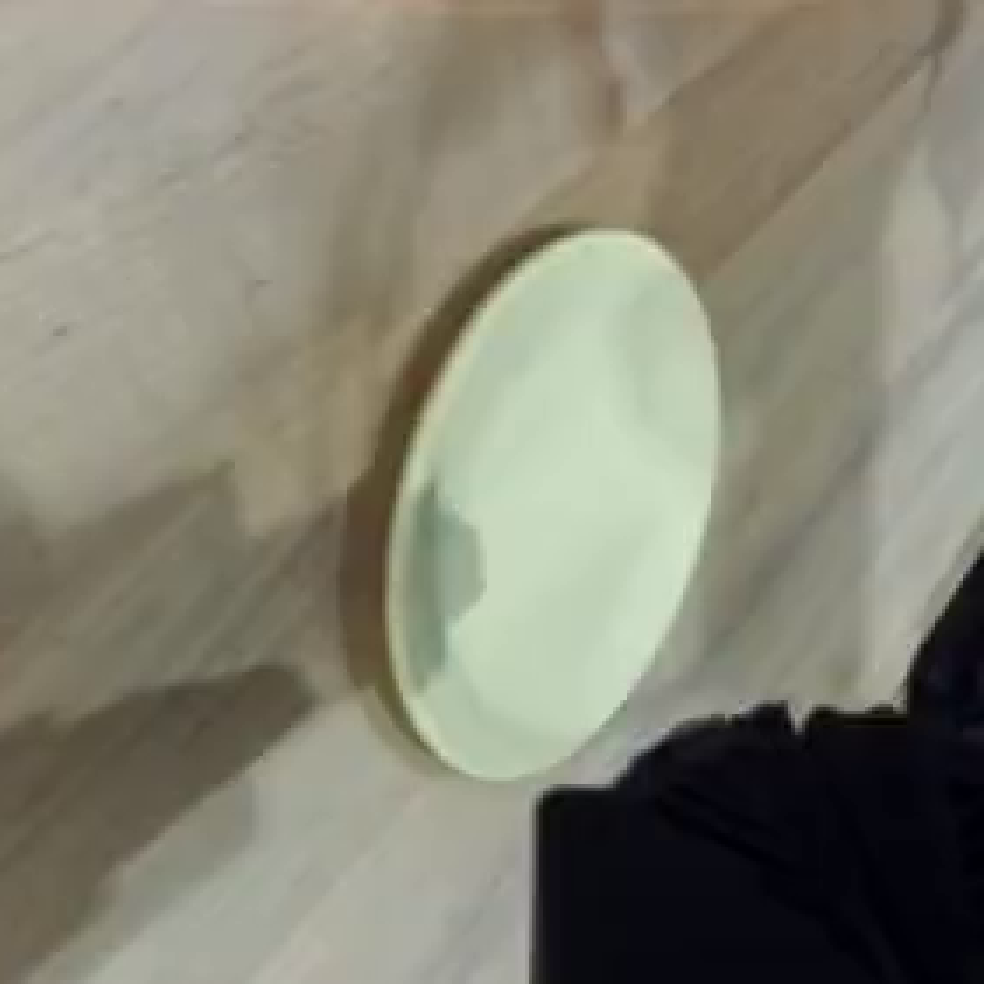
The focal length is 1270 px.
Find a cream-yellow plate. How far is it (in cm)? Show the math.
Location: (558, 477)
Edge pixels: (484, 779), (621, 232)
Size in pixels = sqrt((621 - 484)^2 + (779 - 232)^2) = 564 px
True size: about 11.5 cm
Depth = focal length * true size / size in pixels = 1270 * 11.5 / 564 = 25.9 cm
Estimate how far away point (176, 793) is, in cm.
20.7
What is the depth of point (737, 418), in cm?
33.2
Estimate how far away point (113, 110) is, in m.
0.16
